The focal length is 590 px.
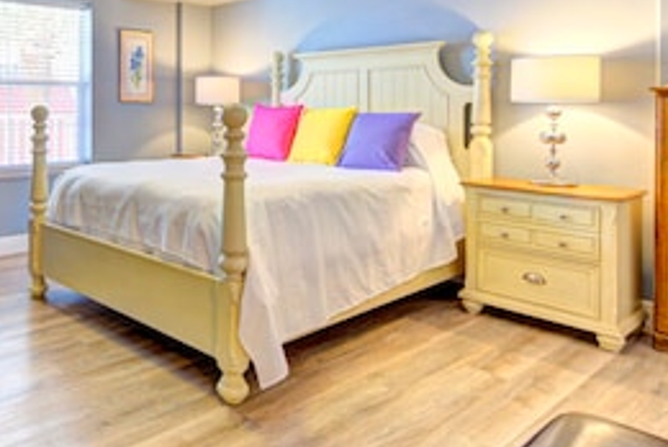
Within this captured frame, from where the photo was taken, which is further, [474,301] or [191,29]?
[191,29]

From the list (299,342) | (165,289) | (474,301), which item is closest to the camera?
(165,289)

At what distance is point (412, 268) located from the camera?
3625 mm

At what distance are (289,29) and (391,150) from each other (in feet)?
6.20

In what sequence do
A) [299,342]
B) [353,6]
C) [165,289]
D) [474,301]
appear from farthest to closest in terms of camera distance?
[353,6] → [474,301] → [299,342] → [165,289]

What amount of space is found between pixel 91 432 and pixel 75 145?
3067 mm

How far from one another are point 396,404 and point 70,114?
11.0 feet

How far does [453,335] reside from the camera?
11.8ft

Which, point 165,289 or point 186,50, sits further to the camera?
point 186,50

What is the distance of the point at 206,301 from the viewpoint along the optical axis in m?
2.61

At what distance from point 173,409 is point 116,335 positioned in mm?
797

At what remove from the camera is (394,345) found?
336cm

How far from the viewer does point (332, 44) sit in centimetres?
480

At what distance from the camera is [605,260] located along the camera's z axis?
3502 mm

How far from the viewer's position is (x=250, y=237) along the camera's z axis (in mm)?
2604

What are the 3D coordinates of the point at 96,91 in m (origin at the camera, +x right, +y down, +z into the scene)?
(-2.02, -1.10, 4.66)

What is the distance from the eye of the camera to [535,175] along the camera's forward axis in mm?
4108

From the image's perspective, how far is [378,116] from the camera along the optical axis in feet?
12.9

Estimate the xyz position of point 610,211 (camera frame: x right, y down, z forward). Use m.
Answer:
(1.26, -0.12, 3.47)

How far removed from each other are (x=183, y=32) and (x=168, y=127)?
3.06 feet

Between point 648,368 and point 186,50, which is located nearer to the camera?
point 648,368

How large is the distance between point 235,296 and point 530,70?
2.06 m

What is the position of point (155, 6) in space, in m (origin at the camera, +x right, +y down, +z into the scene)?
(-1.62, -1.98, 5.03)
